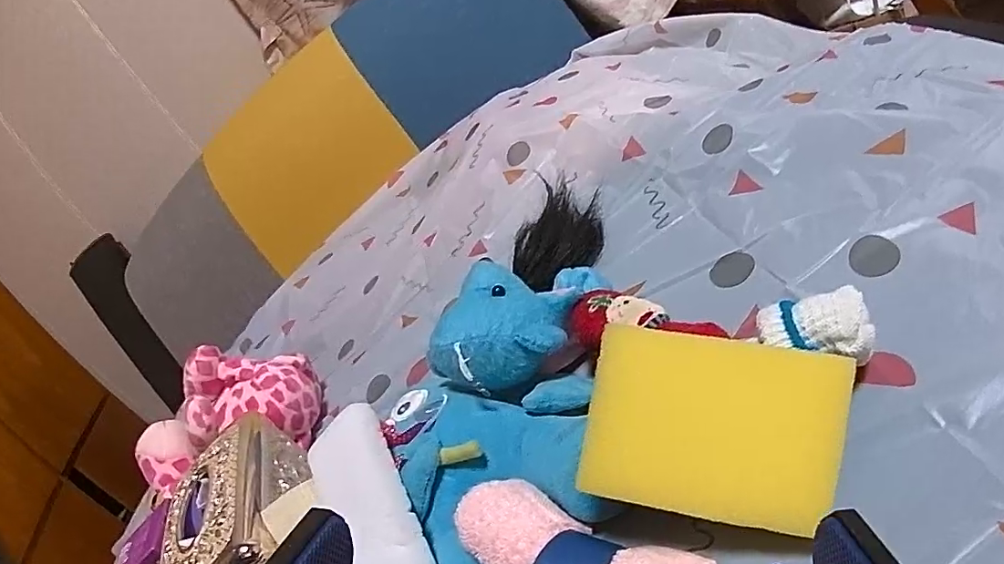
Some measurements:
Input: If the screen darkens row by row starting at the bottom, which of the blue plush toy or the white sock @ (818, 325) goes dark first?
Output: The blue plush toy.
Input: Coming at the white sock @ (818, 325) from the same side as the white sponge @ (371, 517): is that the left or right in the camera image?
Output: Left.
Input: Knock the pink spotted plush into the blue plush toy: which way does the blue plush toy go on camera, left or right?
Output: Right.
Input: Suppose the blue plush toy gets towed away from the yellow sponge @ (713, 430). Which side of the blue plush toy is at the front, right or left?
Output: Left.
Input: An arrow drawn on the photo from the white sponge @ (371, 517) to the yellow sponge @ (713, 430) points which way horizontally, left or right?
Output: Right.
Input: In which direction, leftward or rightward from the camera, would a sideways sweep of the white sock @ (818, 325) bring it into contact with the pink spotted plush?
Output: Leftward.
